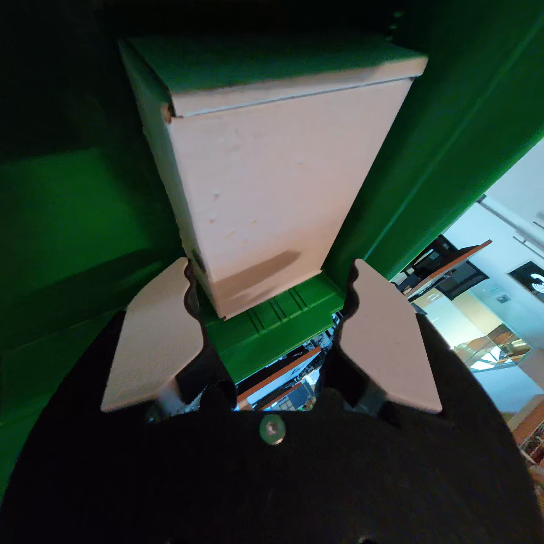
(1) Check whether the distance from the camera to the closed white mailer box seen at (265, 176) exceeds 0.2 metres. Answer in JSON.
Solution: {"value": false}
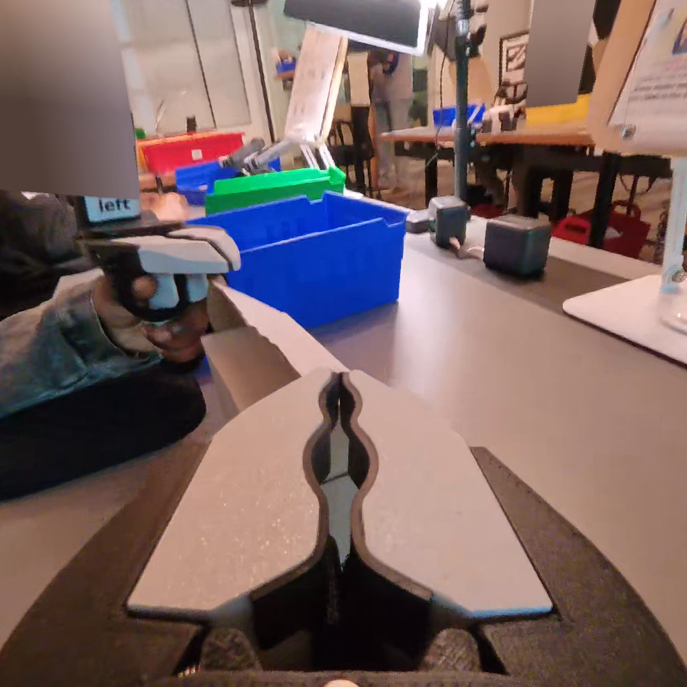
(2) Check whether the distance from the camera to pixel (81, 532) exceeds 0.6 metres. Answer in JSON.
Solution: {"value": false}
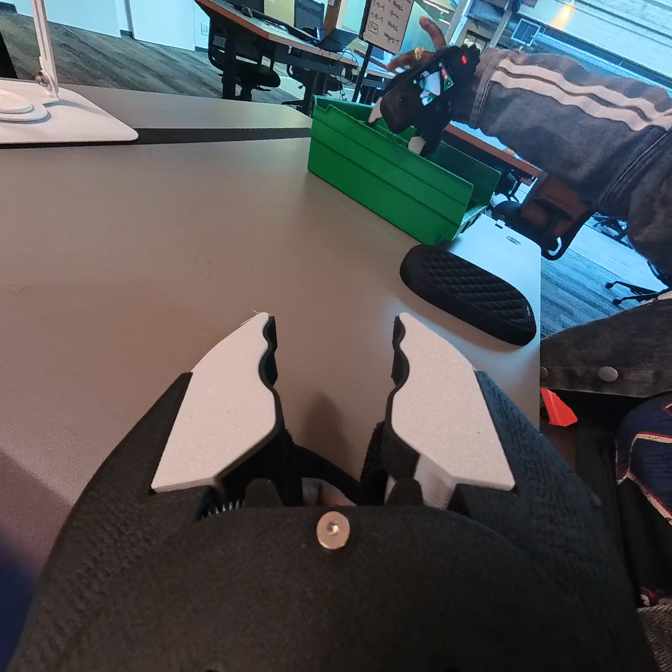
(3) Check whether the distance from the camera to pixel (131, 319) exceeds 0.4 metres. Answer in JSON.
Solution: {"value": false}
